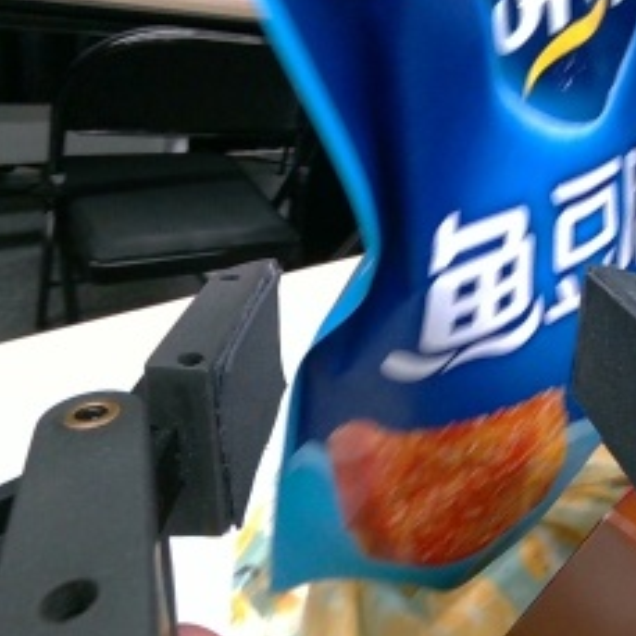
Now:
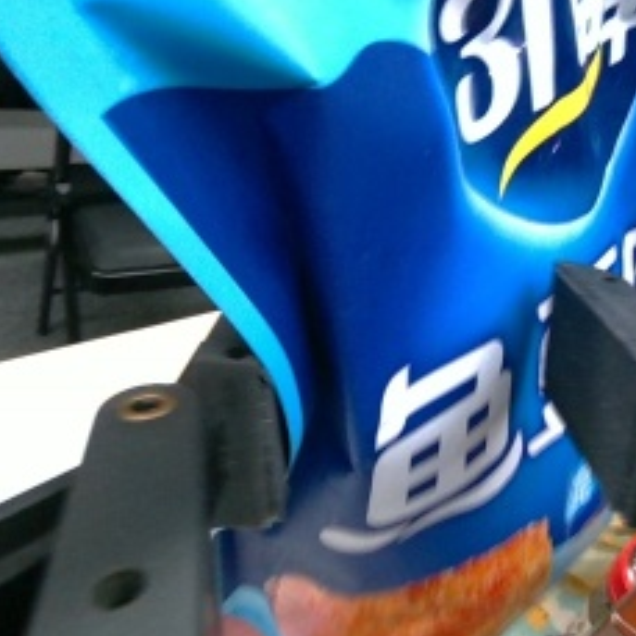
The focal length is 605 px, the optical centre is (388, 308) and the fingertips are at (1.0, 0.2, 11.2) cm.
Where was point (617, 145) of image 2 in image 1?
[620, 72]
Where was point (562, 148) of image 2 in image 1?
[574, 66]
